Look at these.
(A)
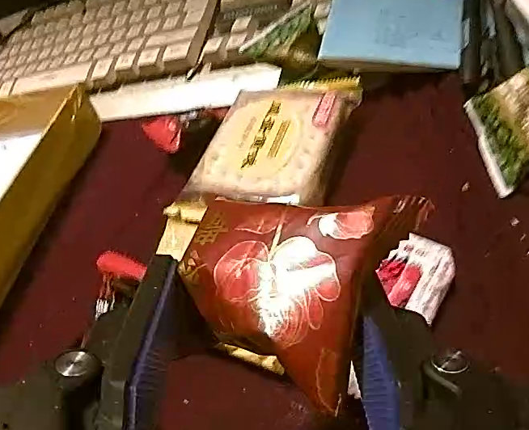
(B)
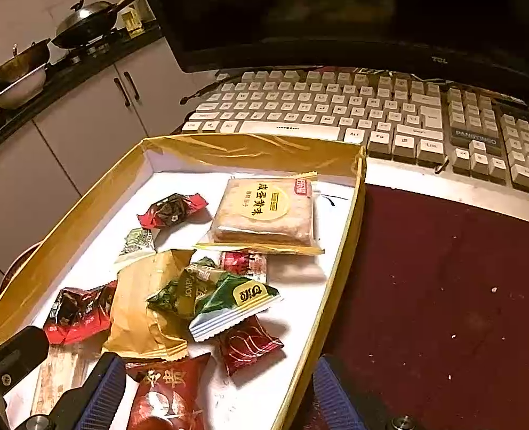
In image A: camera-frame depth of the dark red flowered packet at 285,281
11.0 centimetres
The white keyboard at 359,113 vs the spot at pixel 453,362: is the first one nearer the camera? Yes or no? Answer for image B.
No
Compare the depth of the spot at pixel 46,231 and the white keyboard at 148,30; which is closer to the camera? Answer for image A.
The spot at pixel 46,231
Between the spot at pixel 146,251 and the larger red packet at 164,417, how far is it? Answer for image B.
13.2 centimetres
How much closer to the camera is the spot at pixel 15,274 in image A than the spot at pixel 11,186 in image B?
49.2 centimetres
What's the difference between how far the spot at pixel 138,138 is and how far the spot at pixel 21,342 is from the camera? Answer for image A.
8.7 centimetres
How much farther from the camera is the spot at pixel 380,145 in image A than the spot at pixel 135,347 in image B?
7.8 centimetres
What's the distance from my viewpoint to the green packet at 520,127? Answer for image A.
20.0 centimetres
